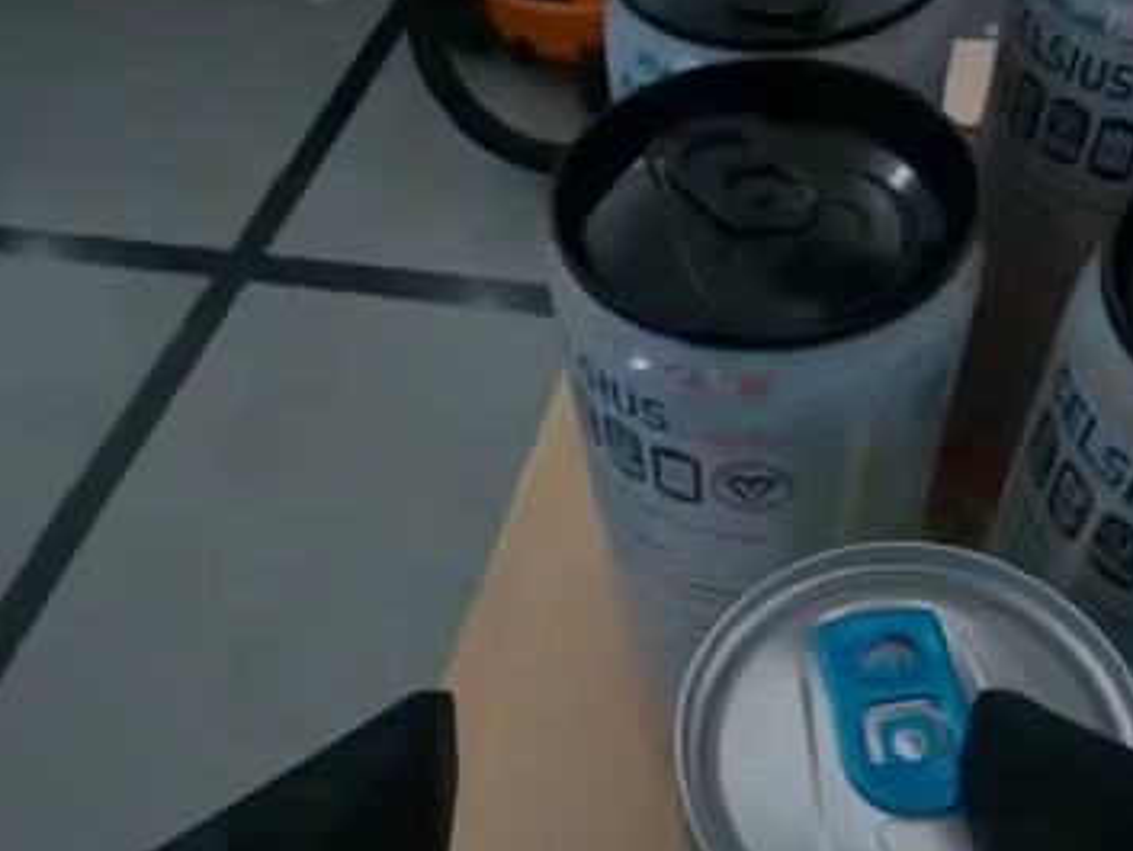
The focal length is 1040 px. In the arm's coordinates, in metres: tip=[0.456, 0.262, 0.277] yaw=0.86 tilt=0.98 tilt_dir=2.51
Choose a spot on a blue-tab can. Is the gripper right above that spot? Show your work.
Blue-tab can: at (916, 740)
Where the gripper would land: (743, 770)
Gap right in the image ≈ 0.018 m
Gap up in the image ≈ 0.002 m
Image right, in the arm's axes = (cos(yaw), sin(yaw)) = (cos(0.86), sin(0.86)) = (0.652, 0.758)
Image up, in the arm's axes = (-sin(yaw), cos(yaw)) = (-0.758, 0.652)
Move = gap right × image right + gap up × image up = 0.018 × (0.652, 0.758) + 0.002 × (-0.758, 0.652) = (0.010, 0.015) m
Target = tip + move = (0.456, 0.262) + (0.010, 0.015) = (0.466, 0.277) m
Length of the move = √(0.010² + 0.015²) = 0.018 m
Lined up (within 0.02 m)? 0.018 < 0.02, so yes
